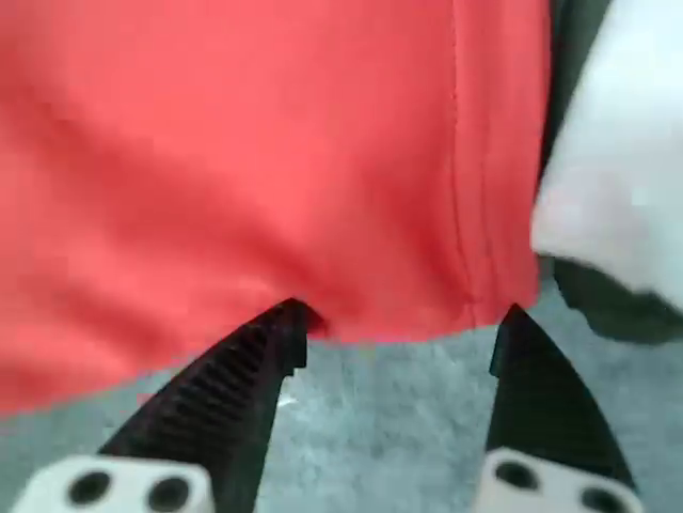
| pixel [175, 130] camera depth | 11.8 centimetres. |
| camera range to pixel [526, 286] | 12.3 centimetres. |
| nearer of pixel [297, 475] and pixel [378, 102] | Pixel [378, 102]. |
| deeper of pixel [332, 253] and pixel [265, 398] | Pixel [332, 253]. |
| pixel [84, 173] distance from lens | 12.4 centimetres. |
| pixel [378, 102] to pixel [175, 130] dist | 4.9 centimetres. |
